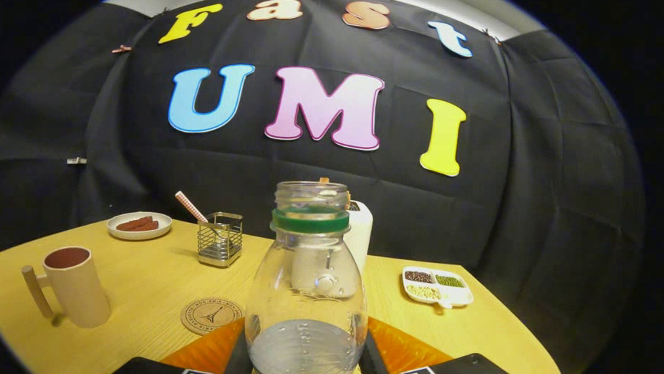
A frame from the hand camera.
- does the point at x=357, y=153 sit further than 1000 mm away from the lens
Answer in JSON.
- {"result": false}
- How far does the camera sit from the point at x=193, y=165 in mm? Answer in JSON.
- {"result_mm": 680}
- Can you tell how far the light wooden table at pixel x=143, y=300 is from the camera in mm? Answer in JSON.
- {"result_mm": 211}
